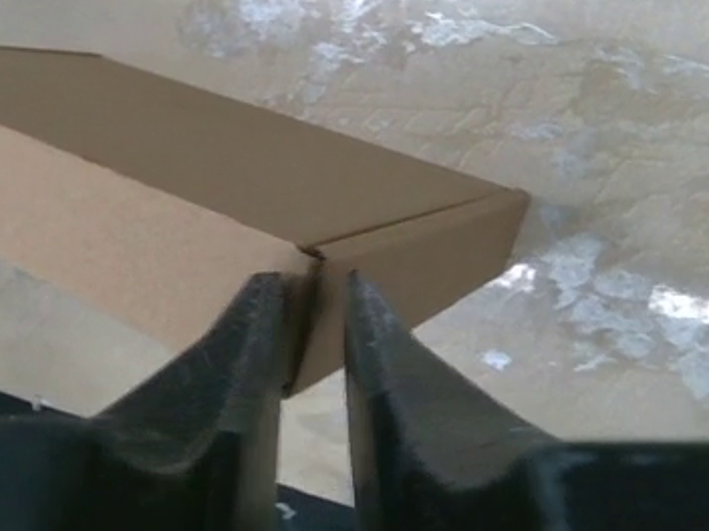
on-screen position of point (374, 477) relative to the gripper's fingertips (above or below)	below
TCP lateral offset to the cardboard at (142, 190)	left by 3.5 centimetres
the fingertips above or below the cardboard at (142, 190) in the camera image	below
